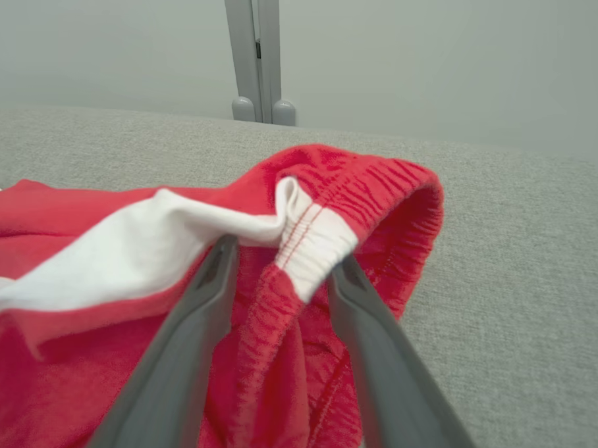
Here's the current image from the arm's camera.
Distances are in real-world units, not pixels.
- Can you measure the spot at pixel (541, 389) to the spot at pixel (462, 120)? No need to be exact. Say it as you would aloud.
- forty-nine centimetres
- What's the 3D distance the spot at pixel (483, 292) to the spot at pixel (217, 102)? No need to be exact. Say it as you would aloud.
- fifty-four centimetres
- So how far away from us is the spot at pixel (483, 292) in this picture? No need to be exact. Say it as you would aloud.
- seventeen centimetres
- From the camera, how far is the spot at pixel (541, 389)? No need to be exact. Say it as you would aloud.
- fourteen centimetres
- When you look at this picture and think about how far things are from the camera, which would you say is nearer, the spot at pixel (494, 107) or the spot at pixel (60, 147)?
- the spot at pixel (60, 147)
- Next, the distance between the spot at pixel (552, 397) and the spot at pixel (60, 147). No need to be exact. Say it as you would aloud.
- thirty-four centimetres
